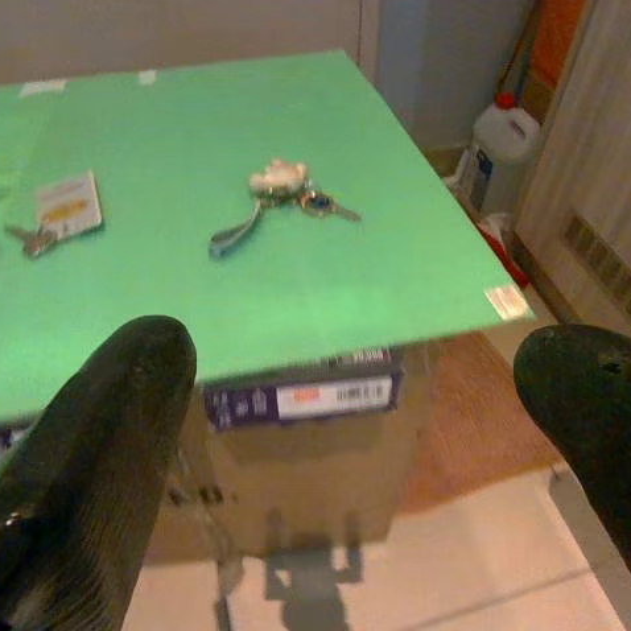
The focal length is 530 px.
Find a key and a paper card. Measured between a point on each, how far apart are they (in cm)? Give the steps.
Key: at (318, 205), depth ≈ 43.7 cm
Paper card: at (69, 205), depth ≈ 43.6 cm
Offset across the image ≈ 20.5 cm
Depth offset = 43.7 − 43.6 = 0.1 cm
Total distance = √(offset across the image² + depth offset²) = √(20.5² + 0.1²) = 20.5 cm
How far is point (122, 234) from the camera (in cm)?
41.5
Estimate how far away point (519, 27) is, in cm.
105.3
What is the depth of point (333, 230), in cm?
42.0
